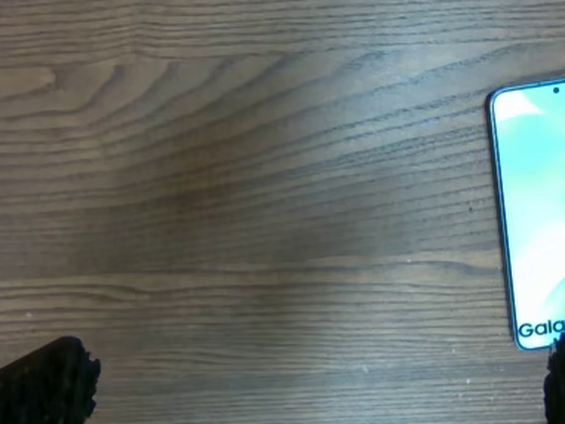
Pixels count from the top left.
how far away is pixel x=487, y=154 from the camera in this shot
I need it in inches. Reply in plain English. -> From the lens, pixel x=487, y=154 is about 10.7 inches away.
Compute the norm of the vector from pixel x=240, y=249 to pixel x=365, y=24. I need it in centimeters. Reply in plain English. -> Measured point to point, pixel x=240, y=249 and pixel x=365, y=24 are 14.9 centimeters apart.
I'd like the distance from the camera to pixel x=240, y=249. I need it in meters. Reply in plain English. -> Along the camera's viewing axis, pixel x=240, y=249 is 0.292 meters out.
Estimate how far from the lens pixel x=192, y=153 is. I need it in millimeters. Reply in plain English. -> Relative to the camera, pixel x=192, y=153 sits at a depth of 284 millimeters.
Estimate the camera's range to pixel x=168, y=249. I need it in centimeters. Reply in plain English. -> Pixel x=168, y=249 has a depth from the camera of 29.6 centimeters.
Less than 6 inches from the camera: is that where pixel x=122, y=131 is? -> No.
